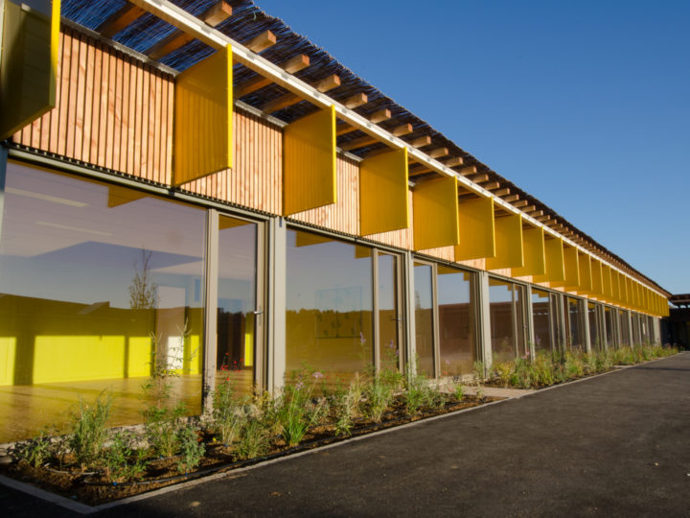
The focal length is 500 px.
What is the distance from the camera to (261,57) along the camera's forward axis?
5.86 meters

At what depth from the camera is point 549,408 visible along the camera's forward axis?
24.0 ft

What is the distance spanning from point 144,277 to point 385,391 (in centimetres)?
346

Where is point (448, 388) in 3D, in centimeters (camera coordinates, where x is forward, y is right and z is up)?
(943, 196, -245)

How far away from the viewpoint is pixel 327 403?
21.4 ft

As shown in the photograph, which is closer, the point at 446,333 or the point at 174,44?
the point at 174,44

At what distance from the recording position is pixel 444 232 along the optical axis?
9453 millimetres

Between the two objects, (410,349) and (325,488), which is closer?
(325,488)

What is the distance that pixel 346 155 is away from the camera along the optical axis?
28.2ft

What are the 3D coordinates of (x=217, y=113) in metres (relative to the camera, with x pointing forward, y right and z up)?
(5.27, -1.35, 1.53)

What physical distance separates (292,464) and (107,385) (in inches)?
84.1

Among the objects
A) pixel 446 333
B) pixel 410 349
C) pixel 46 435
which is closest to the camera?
pixel 46 435

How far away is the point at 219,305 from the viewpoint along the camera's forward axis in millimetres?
5988

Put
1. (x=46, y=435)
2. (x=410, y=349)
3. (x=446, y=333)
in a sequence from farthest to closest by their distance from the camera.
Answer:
1. (x=446, y=333)
2. (x=410, y=349)
3. (x=46, y=435)

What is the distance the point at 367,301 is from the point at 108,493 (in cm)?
581

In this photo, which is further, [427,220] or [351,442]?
[427,220]

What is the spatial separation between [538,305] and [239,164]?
40.9 feet

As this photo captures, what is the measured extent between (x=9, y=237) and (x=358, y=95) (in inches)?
180

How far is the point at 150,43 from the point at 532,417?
6.37m

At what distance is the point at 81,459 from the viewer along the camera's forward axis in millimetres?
3936

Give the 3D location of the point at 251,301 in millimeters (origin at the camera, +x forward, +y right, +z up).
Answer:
(6527, -1220, -557)

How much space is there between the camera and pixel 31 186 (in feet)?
15.0

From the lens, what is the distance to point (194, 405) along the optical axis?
5.55 meters
